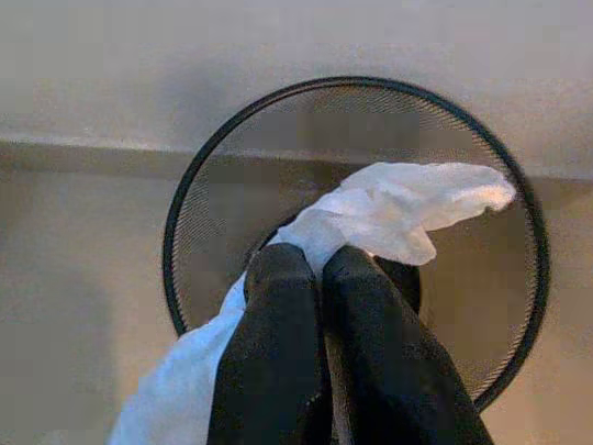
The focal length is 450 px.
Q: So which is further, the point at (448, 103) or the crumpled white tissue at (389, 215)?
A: the point at (448, 103)
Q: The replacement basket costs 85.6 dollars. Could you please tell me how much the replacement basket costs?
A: 85.6 dollars
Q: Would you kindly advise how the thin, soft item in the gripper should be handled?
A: Please grip it gently, as it looks thin and could tear if pulled hard.
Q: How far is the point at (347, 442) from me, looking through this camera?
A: 64 millimeters
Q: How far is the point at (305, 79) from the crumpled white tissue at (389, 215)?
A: 252 millimeters
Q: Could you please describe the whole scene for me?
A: A black two-fingered gripper is holding a crumpled white tissue or cloth above a round black mesh basket. The basket stands on a light-coloured floor next to a pale wall.
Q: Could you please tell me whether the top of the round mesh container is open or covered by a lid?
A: Open, with no lid
